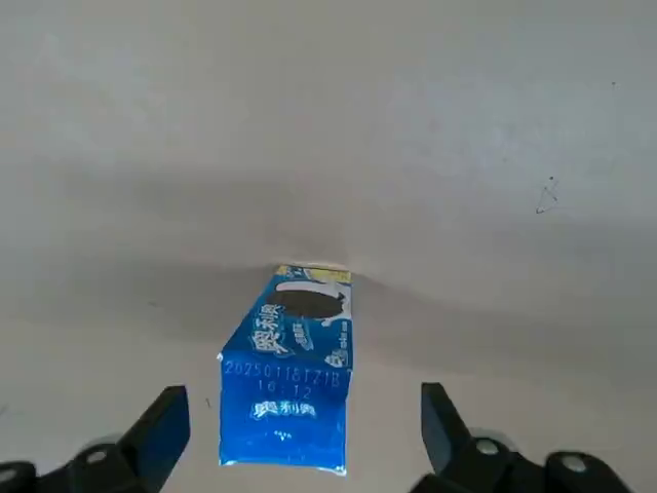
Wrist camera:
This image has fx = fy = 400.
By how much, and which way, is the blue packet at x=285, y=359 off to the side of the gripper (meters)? It's 0.011 meters left.
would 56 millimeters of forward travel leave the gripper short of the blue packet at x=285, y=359 no
